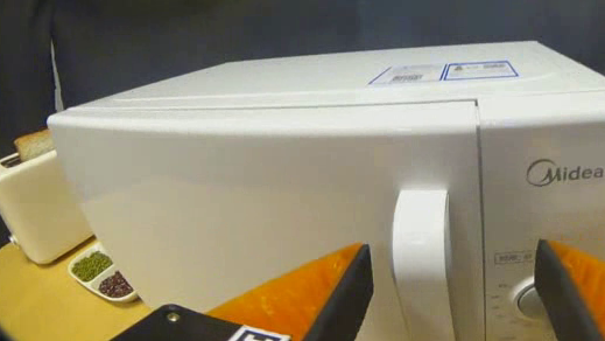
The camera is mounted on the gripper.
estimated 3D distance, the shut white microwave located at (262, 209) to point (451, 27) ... 45 centimetres.
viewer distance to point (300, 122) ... 15 centimetres.
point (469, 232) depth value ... 14 centimetres.
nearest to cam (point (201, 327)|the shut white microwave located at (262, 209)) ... Point (201, 327).
